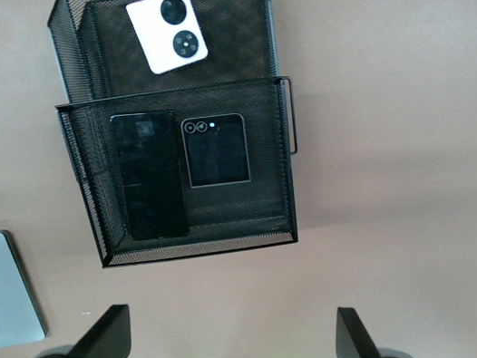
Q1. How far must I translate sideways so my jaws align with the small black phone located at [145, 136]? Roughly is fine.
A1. 119 mm left

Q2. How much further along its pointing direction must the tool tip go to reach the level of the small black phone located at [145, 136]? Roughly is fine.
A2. 254 mm

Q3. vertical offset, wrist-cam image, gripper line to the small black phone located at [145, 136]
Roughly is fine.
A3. 91 mm up

